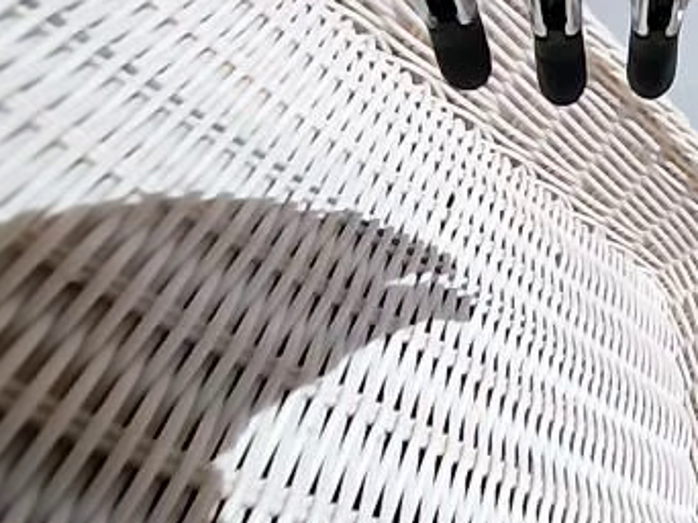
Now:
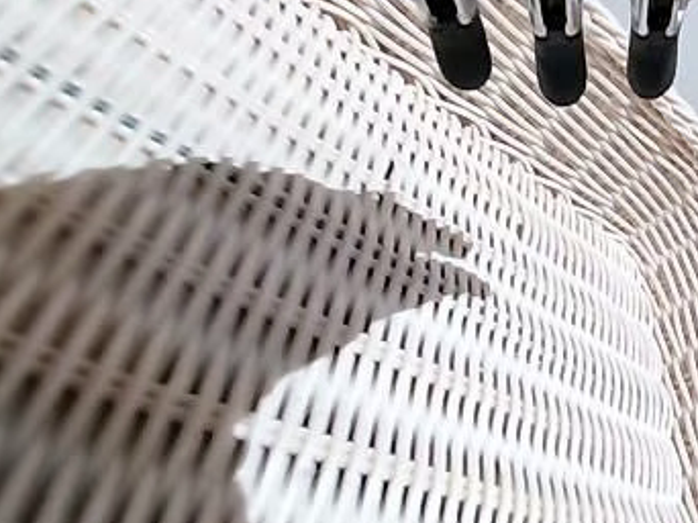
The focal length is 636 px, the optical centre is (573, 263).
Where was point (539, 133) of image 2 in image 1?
[579, 172]
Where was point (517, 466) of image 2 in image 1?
[546, 461]
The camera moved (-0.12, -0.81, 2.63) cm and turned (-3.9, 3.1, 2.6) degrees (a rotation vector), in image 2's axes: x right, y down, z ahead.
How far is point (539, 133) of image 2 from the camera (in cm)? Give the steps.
Match in image 1: (579, 172)
Lens distortion: small
Corrected for the turn = (579, 172) rotated by (3.9, -3.1, -2.6) degrees = (539, 128)
Disparity in y = 128 - 133 = -5 px, too small to triangulate
Estimated depth ≈ 27.0 cm
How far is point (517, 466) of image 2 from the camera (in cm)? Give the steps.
Match in image 1: (546, 461)
Lens distortion: small
Corrected for the turn = (546, 461) rotated by (3.9, -3.1, -2.6) degrees = (520, 417)
Disparity in y = 417 - 466 = -49 px
Pixels from centre = 417 - 263 = 154 px
Depth = (focal length * move down - pixels from centre * move ahead) / disparity = (636 * (-0.81) - 154 * 2.63) / (-49) = (-515.16 - 405.02) / (-49) = -920.18 / (-49) = 18.8 cm
